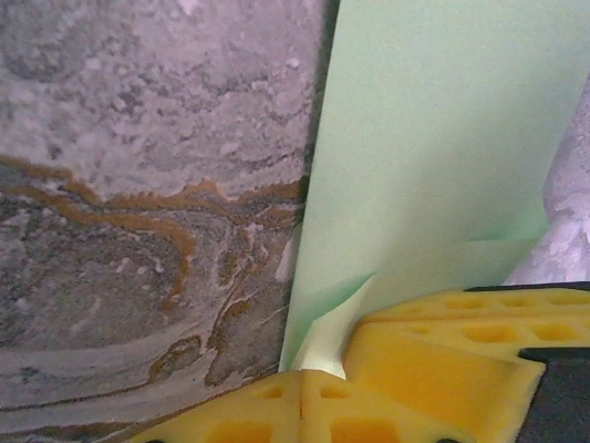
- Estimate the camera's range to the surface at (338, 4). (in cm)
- ~6.4 cm
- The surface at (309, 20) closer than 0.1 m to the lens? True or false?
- true
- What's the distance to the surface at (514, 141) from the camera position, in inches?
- ~4.5 in
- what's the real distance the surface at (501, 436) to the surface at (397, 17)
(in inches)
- ~2.9 in
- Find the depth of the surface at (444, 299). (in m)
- ~0.112 m
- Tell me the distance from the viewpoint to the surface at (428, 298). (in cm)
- ~11.3 cm
